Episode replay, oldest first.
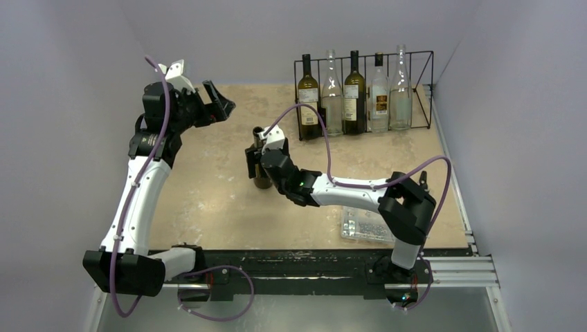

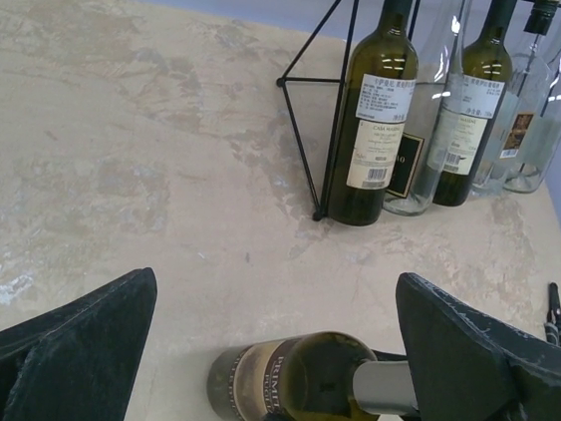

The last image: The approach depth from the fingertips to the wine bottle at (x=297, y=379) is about 2.3 cm.
